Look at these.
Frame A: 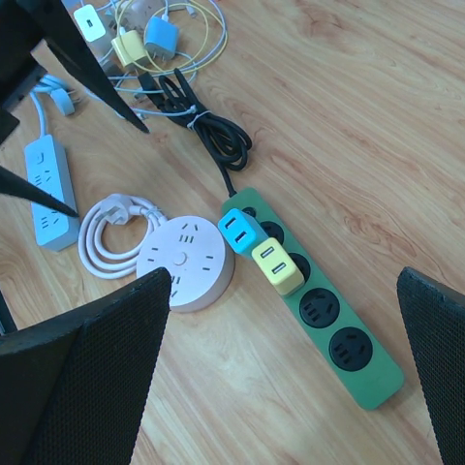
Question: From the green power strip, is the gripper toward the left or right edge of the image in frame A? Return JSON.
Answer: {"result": "left"}

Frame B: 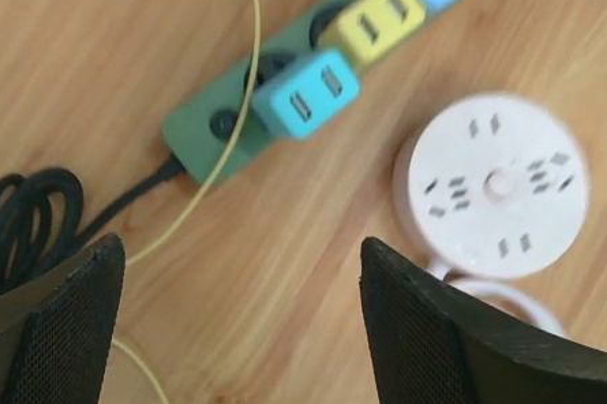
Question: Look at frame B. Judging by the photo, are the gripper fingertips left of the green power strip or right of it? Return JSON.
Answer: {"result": "right"}

